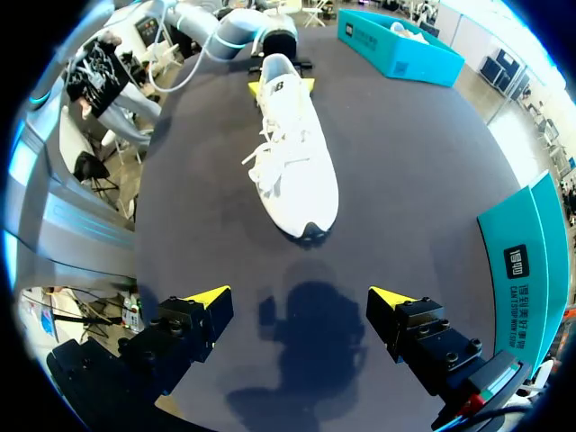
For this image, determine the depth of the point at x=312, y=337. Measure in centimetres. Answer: I'd estimate 21.1 cm.
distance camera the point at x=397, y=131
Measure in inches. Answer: That's 11.8 in.
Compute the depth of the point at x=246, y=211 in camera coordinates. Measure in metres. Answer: 0.266 m from the camera.
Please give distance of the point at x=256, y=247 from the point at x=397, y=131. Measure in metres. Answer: Close to 0.324 m.
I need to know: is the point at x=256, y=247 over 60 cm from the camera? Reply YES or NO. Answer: NO
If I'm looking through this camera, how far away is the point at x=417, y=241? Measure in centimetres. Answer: Looks like 23.9 cm.
